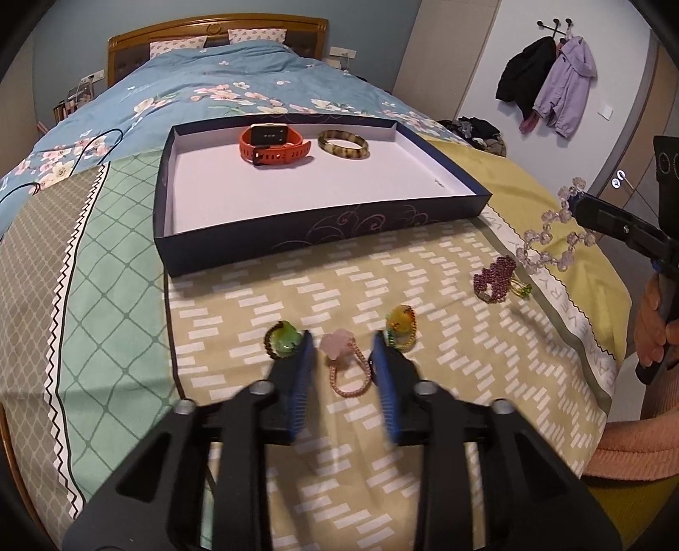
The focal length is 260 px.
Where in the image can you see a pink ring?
(345, 360)

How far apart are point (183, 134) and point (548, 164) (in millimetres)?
1820

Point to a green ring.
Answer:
(283,340)

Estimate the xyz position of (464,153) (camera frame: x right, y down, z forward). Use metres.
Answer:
(0.220, -0.216, 0.399)

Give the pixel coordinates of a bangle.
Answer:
[344, 145]

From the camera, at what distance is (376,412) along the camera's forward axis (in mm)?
113

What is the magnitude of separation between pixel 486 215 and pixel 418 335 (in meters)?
0.20

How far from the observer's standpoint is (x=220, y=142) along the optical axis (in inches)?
9.36

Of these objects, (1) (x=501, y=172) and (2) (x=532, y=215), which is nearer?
(2) (x=532, y=215)

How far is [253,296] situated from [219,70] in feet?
4.26

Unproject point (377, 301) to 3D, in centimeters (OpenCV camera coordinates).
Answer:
(2.1, 1.7, 15.7)

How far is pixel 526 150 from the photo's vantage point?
126.4 cm

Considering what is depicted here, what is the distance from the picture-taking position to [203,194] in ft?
0.60

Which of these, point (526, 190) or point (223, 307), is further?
point (526, 190)

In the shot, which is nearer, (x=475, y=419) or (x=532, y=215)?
(x=475, y=419)

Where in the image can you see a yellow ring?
[401, 324]

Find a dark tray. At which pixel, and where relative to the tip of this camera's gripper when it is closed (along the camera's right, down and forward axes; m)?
[297, 241], offset (-0.028, -0.055, 0.033)

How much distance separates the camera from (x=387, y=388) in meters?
0.08

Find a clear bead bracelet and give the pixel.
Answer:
(552, 241)

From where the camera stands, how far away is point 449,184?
0.936 feet

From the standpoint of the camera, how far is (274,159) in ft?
0.73

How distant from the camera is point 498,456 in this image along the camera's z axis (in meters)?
0.05

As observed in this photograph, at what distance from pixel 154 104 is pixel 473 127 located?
1.75m
